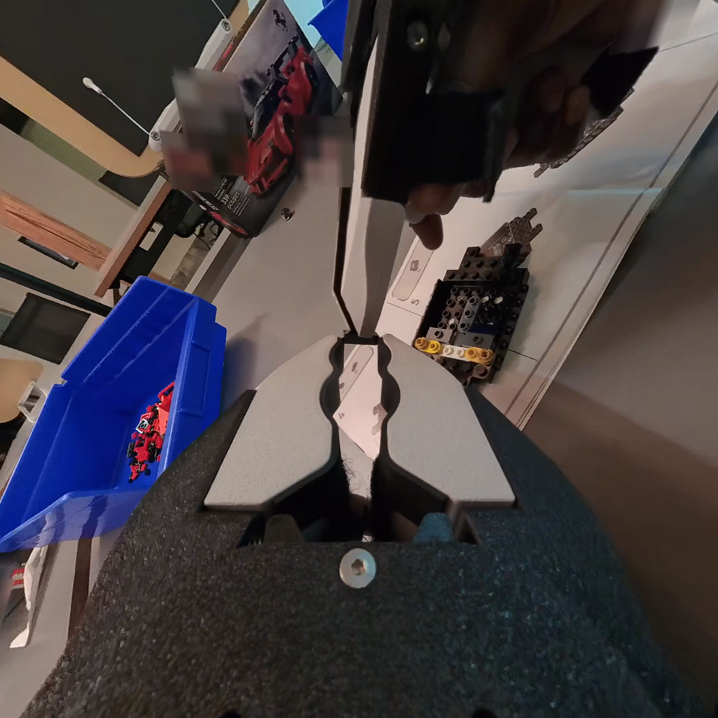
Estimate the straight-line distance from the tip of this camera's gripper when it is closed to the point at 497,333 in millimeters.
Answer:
76

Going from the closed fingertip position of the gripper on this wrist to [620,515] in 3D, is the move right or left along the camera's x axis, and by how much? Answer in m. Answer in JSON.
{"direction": "right", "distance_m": 0.095}

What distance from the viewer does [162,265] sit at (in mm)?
3618

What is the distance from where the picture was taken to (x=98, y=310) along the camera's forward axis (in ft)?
4.119

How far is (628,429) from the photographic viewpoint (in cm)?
11.8

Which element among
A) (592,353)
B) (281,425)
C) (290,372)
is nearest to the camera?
(281,425)

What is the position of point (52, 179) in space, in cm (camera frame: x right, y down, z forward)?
(-415.4, -243.3, 407.9)

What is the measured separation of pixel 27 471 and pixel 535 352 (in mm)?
563

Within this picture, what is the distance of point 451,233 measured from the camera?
0.217 meters

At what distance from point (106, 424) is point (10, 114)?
21.074ft

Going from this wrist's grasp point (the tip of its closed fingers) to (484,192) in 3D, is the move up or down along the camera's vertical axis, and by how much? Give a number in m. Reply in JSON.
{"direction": "up", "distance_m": 0.053}

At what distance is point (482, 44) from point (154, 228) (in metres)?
1.972

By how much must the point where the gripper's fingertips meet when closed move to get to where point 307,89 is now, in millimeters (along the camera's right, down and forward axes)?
(-76, -387, 298)

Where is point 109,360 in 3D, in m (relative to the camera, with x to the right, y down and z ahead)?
(-0.331, 0.002, 0.399)

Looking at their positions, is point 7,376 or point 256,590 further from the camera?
point 7,376

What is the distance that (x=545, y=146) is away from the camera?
120mm

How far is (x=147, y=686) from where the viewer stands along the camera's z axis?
39mm

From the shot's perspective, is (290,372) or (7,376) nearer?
(290,372)

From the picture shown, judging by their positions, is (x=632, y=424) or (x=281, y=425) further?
(x=632, y=424)

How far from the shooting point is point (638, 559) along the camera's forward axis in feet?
0.337

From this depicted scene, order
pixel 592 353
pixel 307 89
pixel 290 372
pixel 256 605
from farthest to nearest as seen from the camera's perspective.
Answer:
pixel 307 89 > pixel 592 353 > pixel 290 372 > pixel 256 605

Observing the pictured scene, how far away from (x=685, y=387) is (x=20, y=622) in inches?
29.71

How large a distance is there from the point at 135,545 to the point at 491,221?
22.9cm

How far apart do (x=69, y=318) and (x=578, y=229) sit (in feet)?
10.640

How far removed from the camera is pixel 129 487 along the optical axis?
219 mm

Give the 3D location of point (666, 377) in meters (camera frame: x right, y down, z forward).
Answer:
(0.119, 0.007, 0.117)

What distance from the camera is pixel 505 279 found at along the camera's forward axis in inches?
6.58
